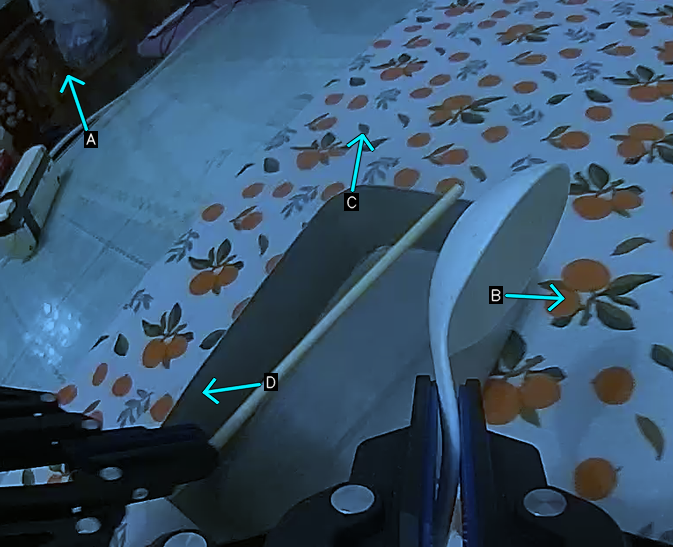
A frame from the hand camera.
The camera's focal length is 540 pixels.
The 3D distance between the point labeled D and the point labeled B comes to 202 mm.
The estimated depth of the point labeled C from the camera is 457 mm.
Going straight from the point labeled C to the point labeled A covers 1429 mm.
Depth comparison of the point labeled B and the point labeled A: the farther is the point labeled A.
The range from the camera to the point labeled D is 280 mm.
